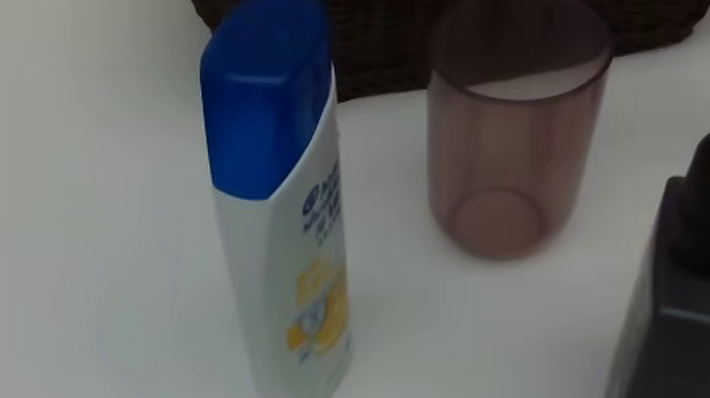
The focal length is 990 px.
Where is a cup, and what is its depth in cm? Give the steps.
Pixel: (514, 119)
Edges: (427, 103), (590, 141)
Apparent size = √((590 − 427)² + (141 − 103)²) = 167 px
Physical size ≈ 6.6 cm
Distance = focal length × physical size / apparent size = 990 × 6.6 / 167 = 39.1 cm
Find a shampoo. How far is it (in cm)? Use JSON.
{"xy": [281, 208], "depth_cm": 31.1}
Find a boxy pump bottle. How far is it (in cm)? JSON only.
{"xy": [705, 330], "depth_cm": 29.5}
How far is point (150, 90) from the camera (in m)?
0.535
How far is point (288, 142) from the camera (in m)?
0.295
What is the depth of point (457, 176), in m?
0.408
